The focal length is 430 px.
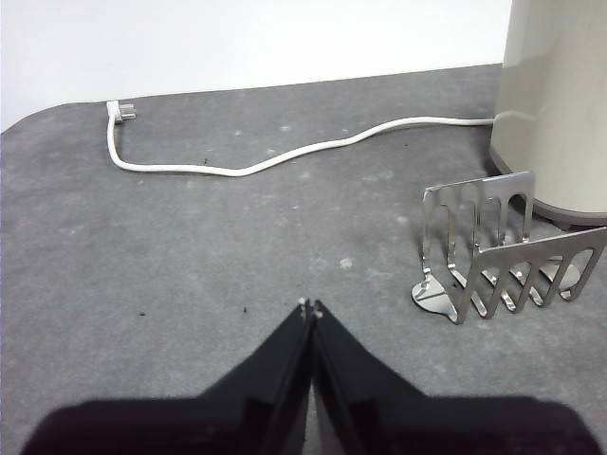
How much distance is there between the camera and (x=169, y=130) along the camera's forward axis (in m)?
0.59

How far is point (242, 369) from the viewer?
9.0 cm

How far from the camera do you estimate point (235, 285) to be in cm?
31.8

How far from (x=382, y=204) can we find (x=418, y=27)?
17.91 inches

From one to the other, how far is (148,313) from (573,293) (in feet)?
0.93

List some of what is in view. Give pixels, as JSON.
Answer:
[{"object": "empty rack", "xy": [501, 245]}]

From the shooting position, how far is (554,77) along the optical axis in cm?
29.5

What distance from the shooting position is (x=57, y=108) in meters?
0.72

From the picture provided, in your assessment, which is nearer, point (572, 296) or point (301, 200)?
point (572, 296)

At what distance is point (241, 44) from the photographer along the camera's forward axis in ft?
2.28

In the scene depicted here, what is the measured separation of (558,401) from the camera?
221 millimetres

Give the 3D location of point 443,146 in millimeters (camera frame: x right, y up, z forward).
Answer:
(147, 90, 477)

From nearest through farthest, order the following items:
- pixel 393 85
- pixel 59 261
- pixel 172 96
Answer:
pixel 59 261 → pixel 393 85 → pixel 172 96

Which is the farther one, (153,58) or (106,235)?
(153,58)

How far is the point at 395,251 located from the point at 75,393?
232 mm

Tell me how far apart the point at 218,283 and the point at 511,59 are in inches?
11.69

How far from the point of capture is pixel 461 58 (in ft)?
2.42

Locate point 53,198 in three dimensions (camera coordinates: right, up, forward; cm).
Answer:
(-27.2, 3.1, 45.9)
